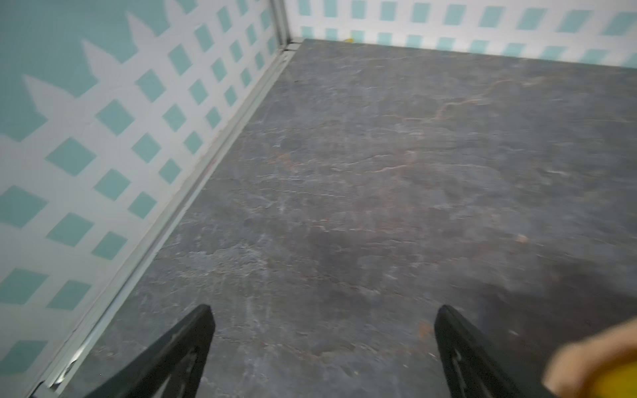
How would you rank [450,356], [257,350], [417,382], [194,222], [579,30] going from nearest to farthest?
1. [450,356]
2. [417,382]
3. [257,350]
4. [194,222]
5. [579,30]

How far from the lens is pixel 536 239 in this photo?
23.4 cm

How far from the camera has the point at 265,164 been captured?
0.320m

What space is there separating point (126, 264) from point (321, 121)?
0.340 m

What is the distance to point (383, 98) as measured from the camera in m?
0.368

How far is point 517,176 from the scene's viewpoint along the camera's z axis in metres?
0.273

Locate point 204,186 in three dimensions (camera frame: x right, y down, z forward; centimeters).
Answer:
(-16.5, -0.8, 31.0)

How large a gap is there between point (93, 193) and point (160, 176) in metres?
0.081

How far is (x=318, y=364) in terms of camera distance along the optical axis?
197 millimetres

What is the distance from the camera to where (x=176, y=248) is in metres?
0.267

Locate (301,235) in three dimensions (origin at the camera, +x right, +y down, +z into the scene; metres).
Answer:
(-0.024, 0.047, 0.260)

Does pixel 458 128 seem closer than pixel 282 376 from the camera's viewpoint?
No

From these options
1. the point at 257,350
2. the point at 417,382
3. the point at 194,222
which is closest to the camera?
the point at 417,382

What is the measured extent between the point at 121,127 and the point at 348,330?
34.4cm

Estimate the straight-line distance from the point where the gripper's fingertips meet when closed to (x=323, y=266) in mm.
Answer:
148

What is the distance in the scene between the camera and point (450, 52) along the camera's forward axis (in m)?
0.414

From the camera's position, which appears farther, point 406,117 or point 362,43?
point 362,43

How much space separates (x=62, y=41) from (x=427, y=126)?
1.390 ft

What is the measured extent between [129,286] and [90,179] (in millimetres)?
125

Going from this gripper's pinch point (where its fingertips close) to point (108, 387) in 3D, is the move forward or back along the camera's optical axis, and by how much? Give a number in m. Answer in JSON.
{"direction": "back", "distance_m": 0.038}

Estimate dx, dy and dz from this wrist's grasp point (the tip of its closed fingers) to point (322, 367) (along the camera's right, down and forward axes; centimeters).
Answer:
(0.1, 9.4, 10.2)

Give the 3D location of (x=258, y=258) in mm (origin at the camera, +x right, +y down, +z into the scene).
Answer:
(-72, 70, 252)

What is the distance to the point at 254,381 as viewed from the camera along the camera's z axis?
19.6 centimetres

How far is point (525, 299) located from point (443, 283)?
7.1cm

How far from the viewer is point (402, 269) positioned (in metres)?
0.231

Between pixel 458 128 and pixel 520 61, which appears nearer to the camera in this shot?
pixel 458 128

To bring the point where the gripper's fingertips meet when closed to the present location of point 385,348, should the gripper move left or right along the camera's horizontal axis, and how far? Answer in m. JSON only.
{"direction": "right", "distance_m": 0.057}
